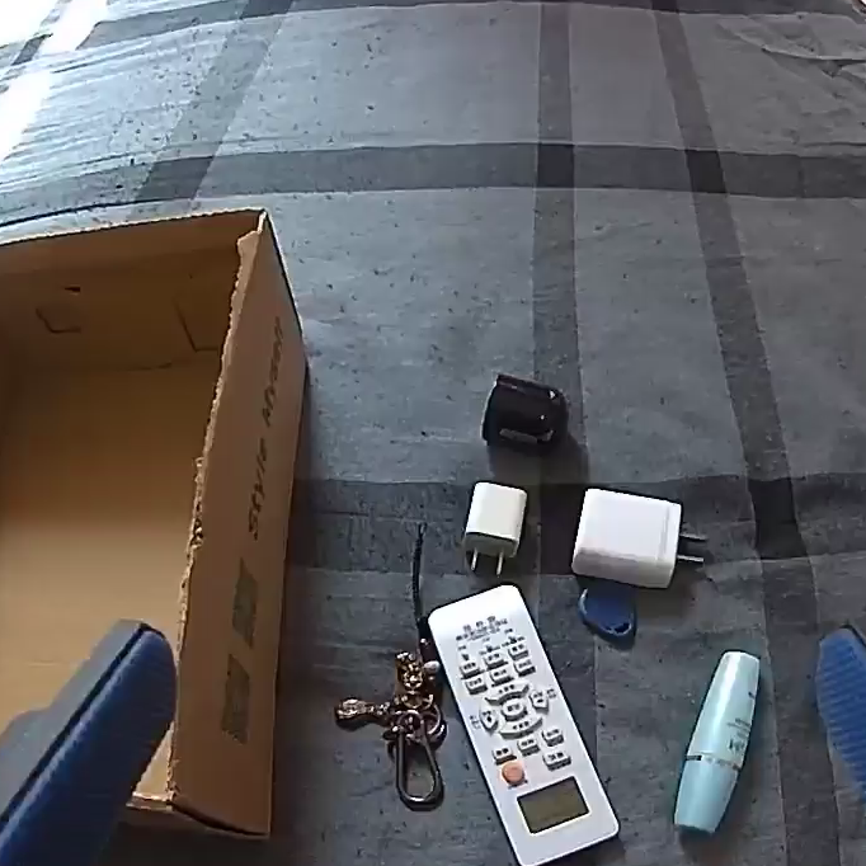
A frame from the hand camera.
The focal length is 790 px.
**Distance of the cardboard box at x=83, y=452 from the lens (mm)? Reply in plain English.**
It's 434 mm away.

**Next: the white charger at x=626, y=539 or the white remote, which is closer to the camera? Reply in plain English.**
The white remote, it seems.

**Is the white charger at x=626, y=539 small enough across to fit a 24 mm opening? Yes or no?**
No

